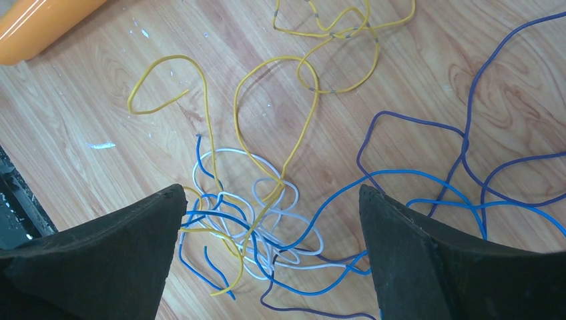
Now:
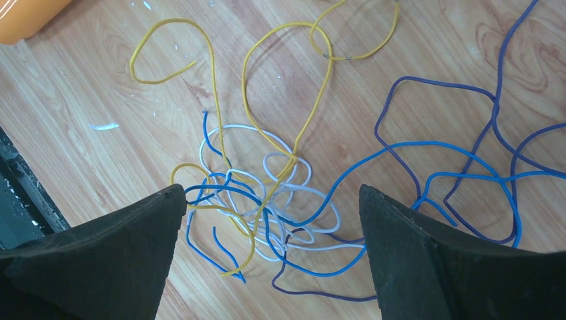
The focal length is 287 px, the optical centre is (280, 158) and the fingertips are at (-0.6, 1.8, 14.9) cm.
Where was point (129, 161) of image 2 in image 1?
[124, 179]
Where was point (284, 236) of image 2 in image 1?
[272, 257]
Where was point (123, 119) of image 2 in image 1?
[120, 139]
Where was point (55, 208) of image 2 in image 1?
[50, 221]
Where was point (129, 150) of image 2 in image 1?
[125, 168]
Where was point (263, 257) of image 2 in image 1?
[252, 275]
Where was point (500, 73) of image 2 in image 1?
[470, 111]
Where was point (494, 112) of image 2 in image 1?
[464, 147]
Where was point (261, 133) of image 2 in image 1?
[251, 157]
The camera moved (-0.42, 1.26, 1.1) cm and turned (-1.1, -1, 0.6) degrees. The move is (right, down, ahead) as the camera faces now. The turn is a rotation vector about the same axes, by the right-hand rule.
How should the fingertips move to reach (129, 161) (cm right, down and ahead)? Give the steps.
In image 1: (124, 179)
Lens distortion: small
With the camera's turn undone = (124, 179) rotated by (1.1, 1, -0.6) degrees = (131, 175)
Disparity in y = 175 - 161 = 14 px
Pixels from centre = 175 - 158 = 17 px
Depth = (focal length · move down - pixels from centre · move ahead) / disparity = (287 · 1.26 - 17 · 1.1) / 14 = (361.62 - 18.7) / 14 = 342.92 / 14 = 24.5 cm
Right of the camera = (x - centre x) · depth / focal length = (129 - 280) · 24.5 / 287 = -12.9 cm
Down from the camera = (y - centre y) · depth / focal length = (161 - 158) · 24.5 / 287 = 0.3 cm
From the fingertips = (right, down, depth) - fingertips = (-12.9, 0.3, 24.5) - (-0.6, 1.8, 14.9) = (-12.3, -1.5, 9.6) cm
Between the fingers? no
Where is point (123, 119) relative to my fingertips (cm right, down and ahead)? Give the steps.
In image 1: (120, 139)
Lens distortion: small
With the camera's turn undone = (120, 139) rotated by (1.1, 1, -0.6) degrees = (126, 135)
Disparity in y = 135 - 119 = 16 px
Pixels from centre = 135 - 158 = -23 px
Depth = (focal length · move down - pixels from centre · move ahead) / disparity = (287 · 1.26 - (-23) · 1.1) / 16 = (361.62 - (-25.3)) / 16 = 386.92 / 16 = 24.2 cm
Right of the camera = (x - centre x) · depth / focal length = (123 - 280) · 24.2 / 287 = -13.2 cm
Down from the camera = (y - centre y) · depth / focal length = (119 - 158) · 24.2 / 287 = -3.3 cm
From the fingertips = (right, down, depth) - fingertips = (-13.2, -3.3, 24.2) - (-0.6, 1.8, 14.9) = (-12.6, -5.1, 9.3) cm
Between the fingers? no
